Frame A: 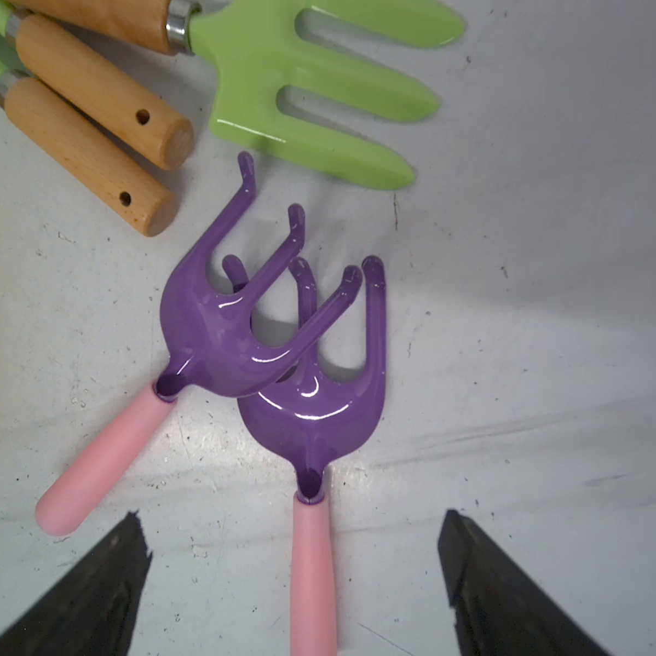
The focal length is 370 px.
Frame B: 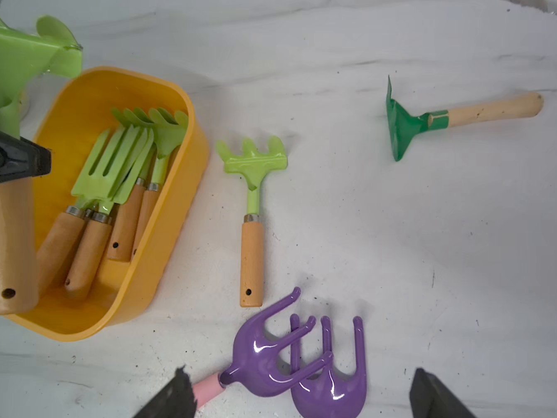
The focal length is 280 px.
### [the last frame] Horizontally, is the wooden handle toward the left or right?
left

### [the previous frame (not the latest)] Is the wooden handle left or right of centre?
left

